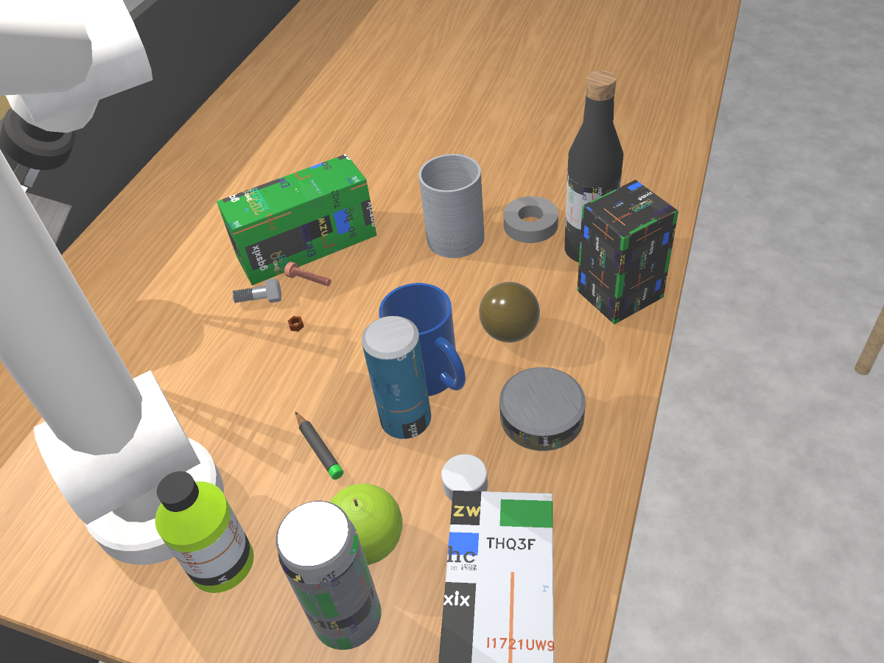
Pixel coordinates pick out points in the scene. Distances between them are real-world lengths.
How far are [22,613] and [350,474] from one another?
1.040 feet

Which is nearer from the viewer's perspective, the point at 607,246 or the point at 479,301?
the point at 607,246

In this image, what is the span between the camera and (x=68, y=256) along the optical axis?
3.463ft

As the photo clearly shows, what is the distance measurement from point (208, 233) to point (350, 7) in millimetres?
633

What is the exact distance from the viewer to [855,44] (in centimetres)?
237.4

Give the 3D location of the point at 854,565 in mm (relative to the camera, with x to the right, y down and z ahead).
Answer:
(676, 383, 1312)

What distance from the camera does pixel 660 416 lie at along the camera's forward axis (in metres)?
1.54

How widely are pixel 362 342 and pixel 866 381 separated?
1220mm

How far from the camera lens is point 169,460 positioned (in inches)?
26.98

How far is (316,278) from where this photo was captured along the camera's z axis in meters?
0.97

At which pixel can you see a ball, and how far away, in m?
(509, 311), 0.844 m

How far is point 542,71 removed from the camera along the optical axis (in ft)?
4.16

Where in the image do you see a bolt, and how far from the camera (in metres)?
[295,271], 0.981 metres

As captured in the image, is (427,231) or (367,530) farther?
(427,231)

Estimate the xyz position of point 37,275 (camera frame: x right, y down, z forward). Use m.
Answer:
(-0.277, -0.039, 0.549)

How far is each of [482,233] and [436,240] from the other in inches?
2.31

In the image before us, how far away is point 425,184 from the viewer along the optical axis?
0.93 m

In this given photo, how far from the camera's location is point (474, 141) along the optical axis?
1.16 meters
